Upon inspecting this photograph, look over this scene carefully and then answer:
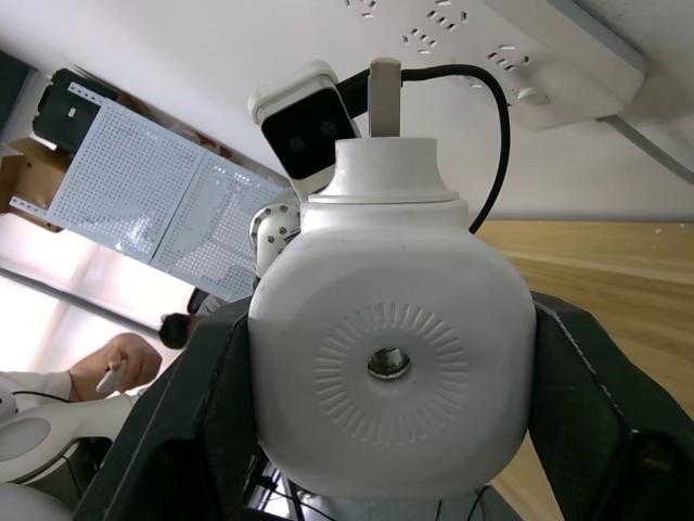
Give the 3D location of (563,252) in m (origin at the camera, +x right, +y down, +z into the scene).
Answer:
(0.244, -0.006, 0.474)

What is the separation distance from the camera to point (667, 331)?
1.084 ft

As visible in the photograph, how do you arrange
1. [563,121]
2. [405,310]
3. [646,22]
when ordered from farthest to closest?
[563,121]
[646,22]
[405,310]

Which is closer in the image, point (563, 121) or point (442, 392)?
point (442, 392)

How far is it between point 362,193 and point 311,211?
0.011m

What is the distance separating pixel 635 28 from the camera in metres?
0.204

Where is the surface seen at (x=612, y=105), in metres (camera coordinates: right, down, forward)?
(0.143, -0.082, 0.224)

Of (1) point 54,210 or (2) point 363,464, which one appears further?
(1) point 54,210

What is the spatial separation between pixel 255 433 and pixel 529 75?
9.04 inches

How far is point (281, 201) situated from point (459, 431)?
0.257 meters

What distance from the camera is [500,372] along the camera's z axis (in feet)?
0.267

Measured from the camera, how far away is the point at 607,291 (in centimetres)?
39.8

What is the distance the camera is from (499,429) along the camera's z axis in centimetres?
8.3

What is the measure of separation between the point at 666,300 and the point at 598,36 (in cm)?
24.3

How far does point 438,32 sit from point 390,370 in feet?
0.695

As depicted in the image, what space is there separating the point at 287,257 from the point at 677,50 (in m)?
0.238

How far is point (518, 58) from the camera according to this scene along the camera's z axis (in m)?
0.220

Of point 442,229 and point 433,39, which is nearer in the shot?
point 442,229

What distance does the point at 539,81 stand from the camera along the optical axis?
231 mm

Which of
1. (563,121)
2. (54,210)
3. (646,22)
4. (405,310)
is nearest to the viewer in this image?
(405,310)

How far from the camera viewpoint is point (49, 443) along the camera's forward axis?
295 millimetres

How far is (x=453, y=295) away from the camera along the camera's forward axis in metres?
0.079

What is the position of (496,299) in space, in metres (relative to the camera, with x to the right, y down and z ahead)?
(0.028, 0.008, 0.080)
